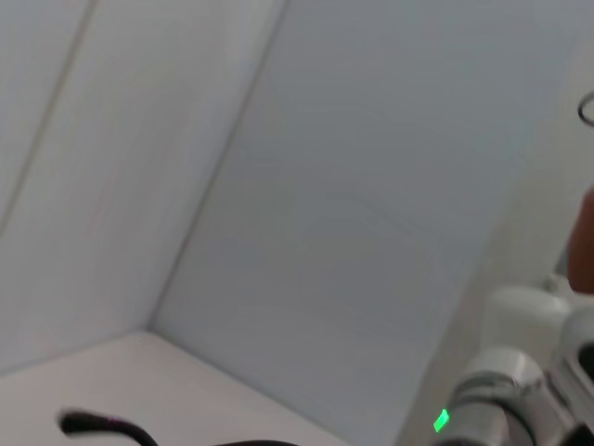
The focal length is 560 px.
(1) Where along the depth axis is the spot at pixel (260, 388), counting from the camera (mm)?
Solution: 797 millimeters
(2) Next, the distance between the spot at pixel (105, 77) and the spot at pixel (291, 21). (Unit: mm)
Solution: 368 millimeters
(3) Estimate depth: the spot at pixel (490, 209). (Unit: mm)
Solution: 737 millimeters
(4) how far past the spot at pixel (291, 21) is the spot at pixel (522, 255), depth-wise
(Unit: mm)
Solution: 686 millimeters
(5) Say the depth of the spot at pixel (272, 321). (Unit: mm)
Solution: 796 millimeters
